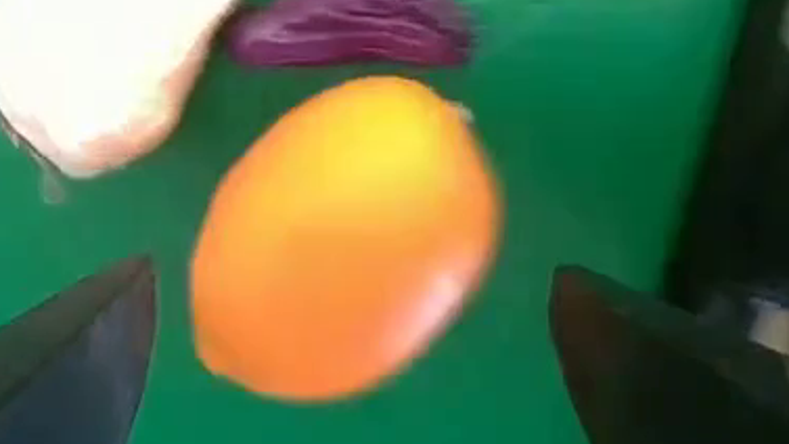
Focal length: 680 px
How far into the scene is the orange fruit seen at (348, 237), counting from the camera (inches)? 4.9 in
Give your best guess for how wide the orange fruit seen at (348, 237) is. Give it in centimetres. 7.0 cm
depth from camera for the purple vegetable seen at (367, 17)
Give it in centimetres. 15.0 cm
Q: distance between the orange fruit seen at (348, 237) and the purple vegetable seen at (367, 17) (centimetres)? 5.3 cm
